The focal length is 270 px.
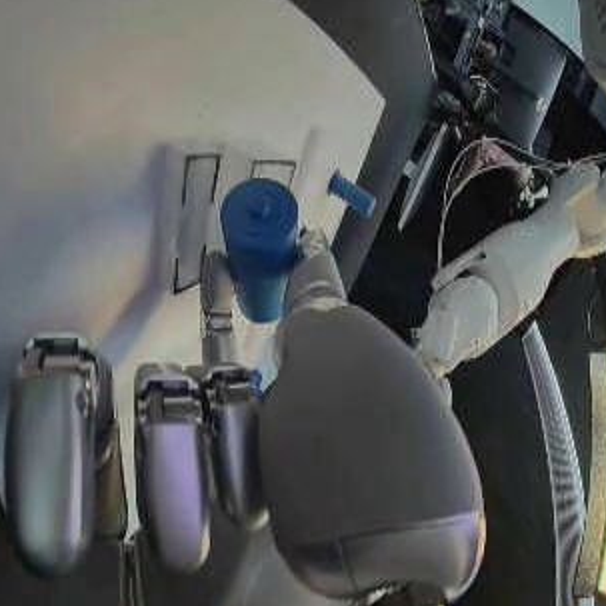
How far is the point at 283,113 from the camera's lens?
0.146 m

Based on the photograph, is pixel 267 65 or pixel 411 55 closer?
pixel 267 65

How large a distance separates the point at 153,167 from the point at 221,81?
4.3cm

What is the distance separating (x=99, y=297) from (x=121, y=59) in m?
0.075

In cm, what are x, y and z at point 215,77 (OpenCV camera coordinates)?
(-3.5, -7.8, 9.7)

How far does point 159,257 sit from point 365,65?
215 mm

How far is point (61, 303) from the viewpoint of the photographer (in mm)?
76

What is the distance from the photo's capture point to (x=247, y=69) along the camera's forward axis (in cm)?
10.9

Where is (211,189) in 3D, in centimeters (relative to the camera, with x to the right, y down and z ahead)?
(-4.2, -4.4, 11.9)

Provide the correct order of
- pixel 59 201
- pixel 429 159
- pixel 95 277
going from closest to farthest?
pixel 59 201, pixel 95 277, pixel 429 159

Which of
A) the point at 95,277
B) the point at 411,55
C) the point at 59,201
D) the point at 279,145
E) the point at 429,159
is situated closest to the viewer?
the point at 59,201

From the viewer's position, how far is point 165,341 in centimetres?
14.7

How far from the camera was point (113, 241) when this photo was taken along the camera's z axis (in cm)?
8.9

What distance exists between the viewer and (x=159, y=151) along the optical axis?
0.091m

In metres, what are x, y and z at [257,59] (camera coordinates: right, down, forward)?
(-0.019, -0.095, 0.110)

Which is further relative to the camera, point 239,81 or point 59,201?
point 239,81

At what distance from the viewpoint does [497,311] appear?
323 mm

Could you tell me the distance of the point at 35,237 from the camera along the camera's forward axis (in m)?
0.059

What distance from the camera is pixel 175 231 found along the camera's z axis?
0.116 meters

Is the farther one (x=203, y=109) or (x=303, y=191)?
(x=303, y=191)

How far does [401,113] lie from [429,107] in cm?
27.1

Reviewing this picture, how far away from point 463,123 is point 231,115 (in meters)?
0.671

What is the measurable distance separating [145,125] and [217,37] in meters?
0.042
